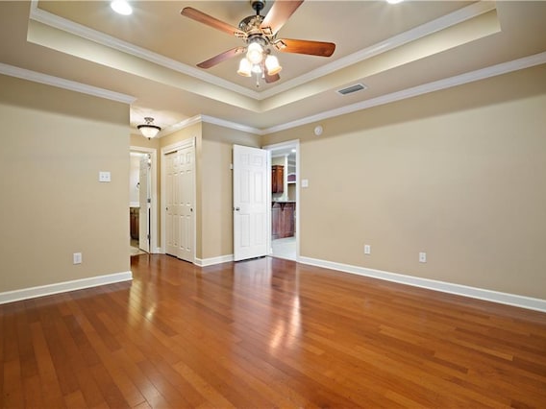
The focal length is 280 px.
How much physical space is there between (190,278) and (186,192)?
5.79 ft

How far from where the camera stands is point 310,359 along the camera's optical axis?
1911mm

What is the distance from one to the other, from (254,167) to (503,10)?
3.80m

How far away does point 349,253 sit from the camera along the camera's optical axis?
13.9ft

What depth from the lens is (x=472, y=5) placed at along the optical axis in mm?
2439

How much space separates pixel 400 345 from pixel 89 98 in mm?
4279

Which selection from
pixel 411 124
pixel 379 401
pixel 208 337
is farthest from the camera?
pixel 411 124

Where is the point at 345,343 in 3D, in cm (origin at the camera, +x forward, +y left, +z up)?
(214, -56, -107)

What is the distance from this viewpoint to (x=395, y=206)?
12.4 ft

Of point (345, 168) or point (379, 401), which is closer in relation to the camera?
point (379, 401)

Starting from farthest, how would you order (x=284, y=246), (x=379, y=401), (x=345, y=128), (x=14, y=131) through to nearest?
1. (x=284, y=246)
2. (x=345, y=128)
3. (x=14, y=131)
4. (x=379, y=401)

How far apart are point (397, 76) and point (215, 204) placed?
3239mm

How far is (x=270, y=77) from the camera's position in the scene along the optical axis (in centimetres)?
272

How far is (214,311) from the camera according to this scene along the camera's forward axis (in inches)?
107

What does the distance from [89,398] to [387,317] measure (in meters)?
2.38

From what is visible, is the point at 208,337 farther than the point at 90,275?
No

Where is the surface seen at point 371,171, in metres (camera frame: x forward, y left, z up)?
(4.02, -1.42, 0.48)

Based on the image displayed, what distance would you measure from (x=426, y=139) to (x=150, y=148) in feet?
16.3

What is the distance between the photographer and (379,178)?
3933mm

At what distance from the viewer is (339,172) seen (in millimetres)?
4371

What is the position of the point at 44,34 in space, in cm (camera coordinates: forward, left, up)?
(250, 212, 158)

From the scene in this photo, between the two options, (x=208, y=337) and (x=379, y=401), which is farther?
(x=208, y=337)

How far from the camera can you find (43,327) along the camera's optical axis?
2316 millimetres
